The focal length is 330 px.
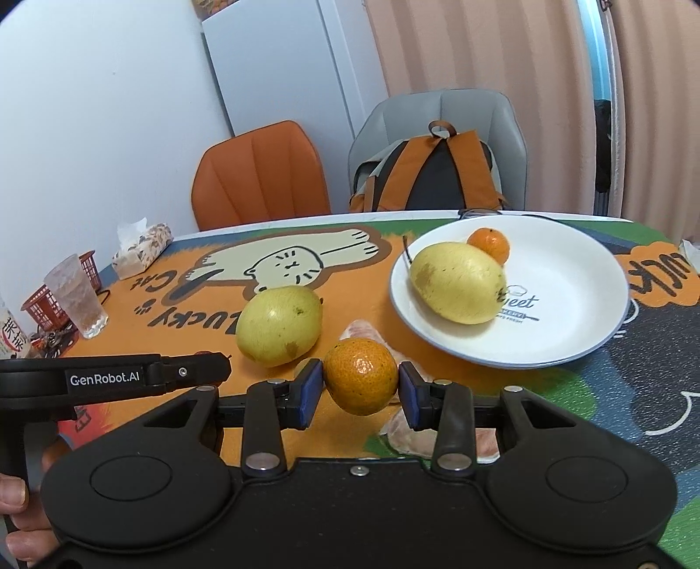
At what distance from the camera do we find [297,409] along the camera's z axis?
0.093 m

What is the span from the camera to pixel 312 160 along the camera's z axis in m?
0.976

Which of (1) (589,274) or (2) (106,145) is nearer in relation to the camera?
(1) (589,274)

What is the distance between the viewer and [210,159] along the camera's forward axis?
1.016 metres

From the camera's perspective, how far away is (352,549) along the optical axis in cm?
3.7

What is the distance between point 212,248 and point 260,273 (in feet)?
0.642

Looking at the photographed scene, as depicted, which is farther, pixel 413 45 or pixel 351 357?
pixel 413 45

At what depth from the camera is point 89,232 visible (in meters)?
0.645

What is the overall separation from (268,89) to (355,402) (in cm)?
118.0

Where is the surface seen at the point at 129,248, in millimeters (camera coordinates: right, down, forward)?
(-469, -82, 542)

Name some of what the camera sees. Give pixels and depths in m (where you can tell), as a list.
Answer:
- glass (77, 296)
- backpack (438, 175): 0.653 m
- red basket (42, 307)
- white plate (569, 298): 0.246 m
- orange chair (263, 175): 1.055 m
- tissue pack (140, 250): 0.546 m

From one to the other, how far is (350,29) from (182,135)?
27.14 inches

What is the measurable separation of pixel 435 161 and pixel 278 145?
59.2 centimetres

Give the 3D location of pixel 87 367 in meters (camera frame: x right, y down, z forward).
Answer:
(-0.100, 0.029, 0.086)

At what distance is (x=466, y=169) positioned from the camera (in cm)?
62.0

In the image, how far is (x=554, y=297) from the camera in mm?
252

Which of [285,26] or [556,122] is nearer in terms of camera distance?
[285,26]

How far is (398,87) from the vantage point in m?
1.262
